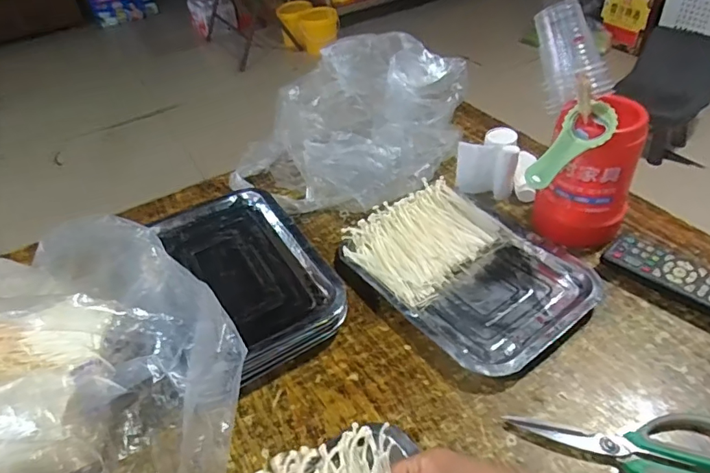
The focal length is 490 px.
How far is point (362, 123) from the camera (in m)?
0.646
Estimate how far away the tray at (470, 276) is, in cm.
54.7
